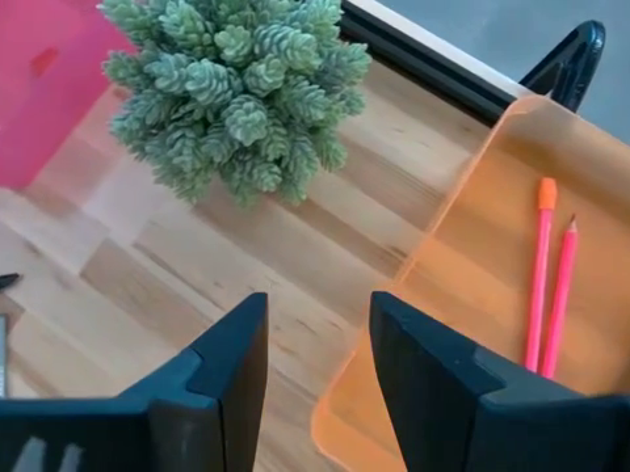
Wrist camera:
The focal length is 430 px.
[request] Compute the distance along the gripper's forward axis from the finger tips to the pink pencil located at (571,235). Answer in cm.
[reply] 19.6
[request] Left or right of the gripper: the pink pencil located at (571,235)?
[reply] right
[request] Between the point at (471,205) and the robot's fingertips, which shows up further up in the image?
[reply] the point at (471,205)
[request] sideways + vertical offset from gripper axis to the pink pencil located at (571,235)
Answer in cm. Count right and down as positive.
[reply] 20.0, 5.2
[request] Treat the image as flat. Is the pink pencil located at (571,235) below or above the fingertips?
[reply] above
